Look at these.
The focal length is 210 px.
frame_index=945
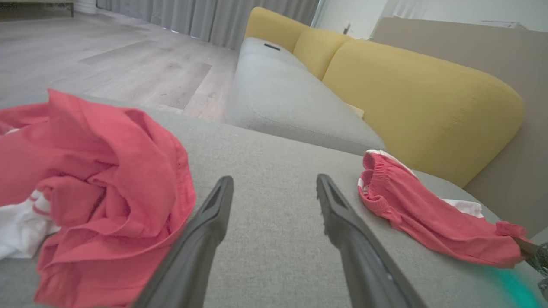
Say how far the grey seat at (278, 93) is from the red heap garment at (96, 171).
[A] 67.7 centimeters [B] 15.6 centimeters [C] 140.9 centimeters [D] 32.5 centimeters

A

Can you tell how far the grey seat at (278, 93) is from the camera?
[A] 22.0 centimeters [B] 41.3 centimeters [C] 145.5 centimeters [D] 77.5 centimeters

D

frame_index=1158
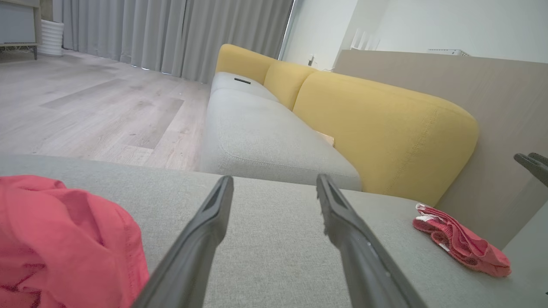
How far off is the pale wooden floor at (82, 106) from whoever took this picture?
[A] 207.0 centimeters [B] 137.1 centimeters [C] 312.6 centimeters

B

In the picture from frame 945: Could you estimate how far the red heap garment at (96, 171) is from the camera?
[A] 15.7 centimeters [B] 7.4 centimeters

A

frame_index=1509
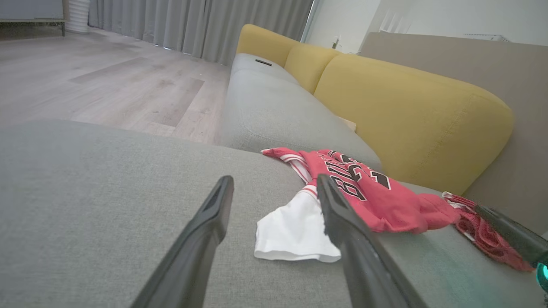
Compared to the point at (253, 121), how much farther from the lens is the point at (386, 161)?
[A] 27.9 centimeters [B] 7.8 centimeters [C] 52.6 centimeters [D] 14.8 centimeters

D

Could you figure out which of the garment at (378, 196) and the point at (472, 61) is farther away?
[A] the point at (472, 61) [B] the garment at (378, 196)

A

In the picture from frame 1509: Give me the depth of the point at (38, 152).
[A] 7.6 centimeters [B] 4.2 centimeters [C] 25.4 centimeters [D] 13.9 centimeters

C

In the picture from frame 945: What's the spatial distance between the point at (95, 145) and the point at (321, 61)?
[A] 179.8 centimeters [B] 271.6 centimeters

A

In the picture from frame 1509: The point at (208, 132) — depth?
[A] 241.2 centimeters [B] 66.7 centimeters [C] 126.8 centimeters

C

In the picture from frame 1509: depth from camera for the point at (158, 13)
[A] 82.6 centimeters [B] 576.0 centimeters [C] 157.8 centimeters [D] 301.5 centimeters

D

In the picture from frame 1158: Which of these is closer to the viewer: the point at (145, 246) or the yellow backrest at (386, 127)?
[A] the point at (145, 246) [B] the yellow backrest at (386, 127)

A

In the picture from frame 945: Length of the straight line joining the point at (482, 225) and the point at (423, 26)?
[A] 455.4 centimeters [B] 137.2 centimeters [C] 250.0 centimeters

B

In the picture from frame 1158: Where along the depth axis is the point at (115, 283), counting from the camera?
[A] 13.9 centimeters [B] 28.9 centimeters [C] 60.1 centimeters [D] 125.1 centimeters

A

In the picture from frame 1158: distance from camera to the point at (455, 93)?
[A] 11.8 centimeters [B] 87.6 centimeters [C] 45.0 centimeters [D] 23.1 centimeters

B

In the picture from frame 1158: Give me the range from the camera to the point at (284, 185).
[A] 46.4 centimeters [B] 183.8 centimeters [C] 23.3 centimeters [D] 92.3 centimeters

A

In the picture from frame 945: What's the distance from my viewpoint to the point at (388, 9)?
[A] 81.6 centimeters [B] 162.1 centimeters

B

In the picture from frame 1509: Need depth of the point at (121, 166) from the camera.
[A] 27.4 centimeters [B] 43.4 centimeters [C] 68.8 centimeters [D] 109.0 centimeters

A

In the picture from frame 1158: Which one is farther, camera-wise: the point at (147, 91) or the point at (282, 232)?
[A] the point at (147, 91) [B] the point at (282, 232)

A

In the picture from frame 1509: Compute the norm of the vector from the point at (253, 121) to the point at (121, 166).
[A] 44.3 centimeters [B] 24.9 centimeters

A

